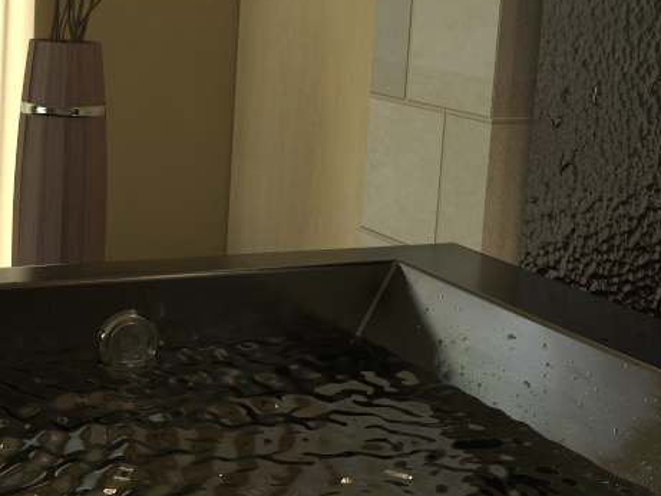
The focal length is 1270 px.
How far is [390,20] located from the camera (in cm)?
277

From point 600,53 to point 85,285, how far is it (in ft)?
3.33

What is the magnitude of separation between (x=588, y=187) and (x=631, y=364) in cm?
76

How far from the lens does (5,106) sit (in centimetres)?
382

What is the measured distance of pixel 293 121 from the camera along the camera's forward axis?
388 centimetres

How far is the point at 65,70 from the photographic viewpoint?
313cm

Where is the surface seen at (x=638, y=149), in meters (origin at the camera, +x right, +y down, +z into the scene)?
(0.52, -0.17, 2.15)

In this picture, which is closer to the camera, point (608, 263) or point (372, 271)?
point (372, 271)

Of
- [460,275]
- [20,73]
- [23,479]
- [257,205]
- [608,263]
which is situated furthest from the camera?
[257,205]

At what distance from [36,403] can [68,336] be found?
0.19m

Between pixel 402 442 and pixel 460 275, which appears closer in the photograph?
pixel 402 442

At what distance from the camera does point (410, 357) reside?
6.12ft

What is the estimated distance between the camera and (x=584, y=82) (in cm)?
226

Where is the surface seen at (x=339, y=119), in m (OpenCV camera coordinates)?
(0.02, -0.37, 3.64)

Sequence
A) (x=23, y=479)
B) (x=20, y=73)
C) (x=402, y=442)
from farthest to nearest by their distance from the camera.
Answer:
1. (x=20, y=73)
2. (x=402, y=442)
3. (x=23, y=479)

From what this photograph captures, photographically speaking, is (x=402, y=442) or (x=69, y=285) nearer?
(x=402, y=442)

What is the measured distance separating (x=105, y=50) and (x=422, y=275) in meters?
2.32

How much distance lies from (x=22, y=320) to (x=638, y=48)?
1.11 metres

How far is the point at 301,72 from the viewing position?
3.82 m

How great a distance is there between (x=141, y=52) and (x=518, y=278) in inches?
94.2

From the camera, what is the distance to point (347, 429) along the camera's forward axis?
157 centimetres

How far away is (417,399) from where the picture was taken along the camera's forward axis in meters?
1.70

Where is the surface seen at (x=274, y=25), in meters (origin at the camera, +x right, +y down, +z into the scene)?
(-0.18, -0.70, 3.96)
